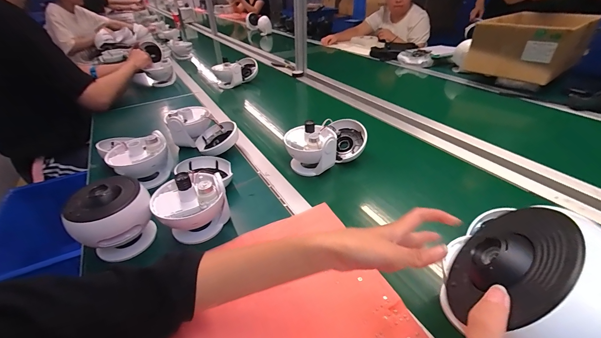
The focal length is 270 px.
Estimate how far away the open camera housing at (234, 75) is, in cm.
117.8
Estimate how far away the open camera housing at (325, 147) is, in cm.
64.4
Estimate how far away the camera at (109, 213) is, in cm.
44.3
